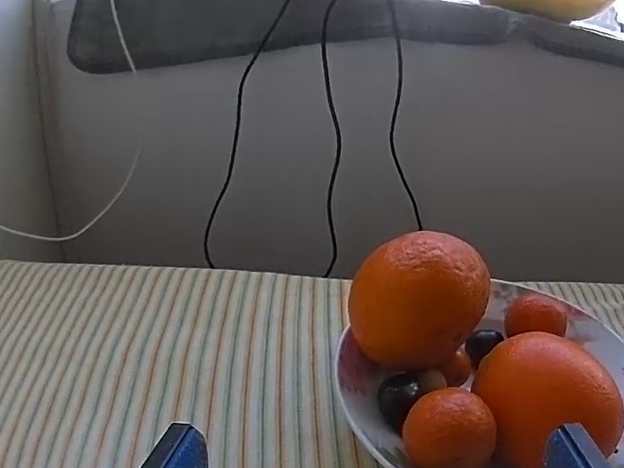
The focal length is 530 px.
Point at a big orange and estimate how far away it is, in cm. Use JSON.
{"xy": [418, 297], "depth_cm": 23.3}
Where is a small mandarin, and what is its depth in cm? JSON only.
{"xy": [448, 431], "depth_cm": 20.2}
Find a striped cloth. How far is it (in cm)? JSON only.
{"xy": [63, 389], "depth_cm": 25.3}
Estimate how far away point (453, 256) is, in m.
0.24
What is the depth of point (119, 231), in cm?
50.5
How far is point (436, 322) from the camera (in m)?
0.24
